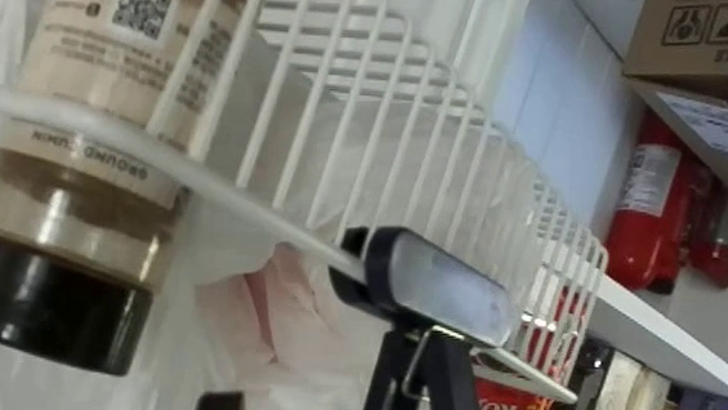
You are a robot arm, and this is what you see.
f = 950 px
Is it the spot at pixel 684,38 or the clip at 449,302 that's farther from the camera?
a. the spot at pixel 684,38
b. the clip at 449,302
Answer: a
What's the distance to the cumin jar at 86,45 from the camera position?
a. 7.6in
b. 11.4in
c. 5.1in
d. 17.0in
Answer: a
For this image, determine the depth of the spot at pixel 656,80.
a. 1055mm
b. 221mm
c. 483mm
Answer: a
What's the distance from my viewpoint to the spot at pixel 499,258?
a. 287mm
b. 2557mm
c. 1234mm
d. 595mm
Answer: a
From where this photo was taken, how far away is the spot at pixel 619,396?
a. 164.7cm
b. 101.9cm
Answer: b
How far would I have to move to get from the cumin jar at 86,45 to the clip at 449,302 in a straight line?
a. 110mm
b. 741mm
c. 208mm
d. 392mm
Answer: a
